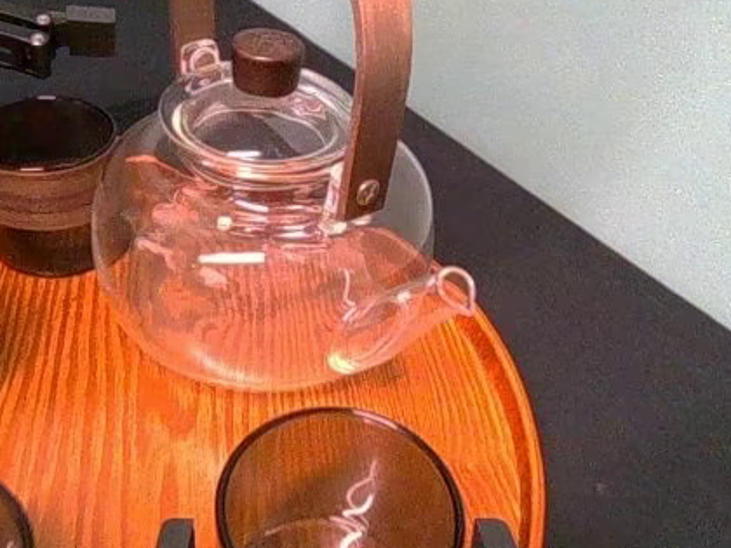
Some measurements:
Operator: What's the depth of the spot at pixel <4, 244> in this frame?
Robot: ~30.6 cm
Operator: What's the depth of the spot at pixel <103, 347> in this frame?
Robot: ~28.7 cm
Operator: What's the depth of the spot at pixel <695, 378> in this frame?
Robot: ~32.5 cm
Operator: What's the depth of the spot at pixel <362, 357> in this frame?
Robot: ~25.5 cm
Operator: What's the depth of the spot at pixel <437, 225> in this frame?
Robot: ~39.7 cm
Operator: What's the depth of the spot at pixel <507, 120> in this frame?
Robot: ~44.6 cm
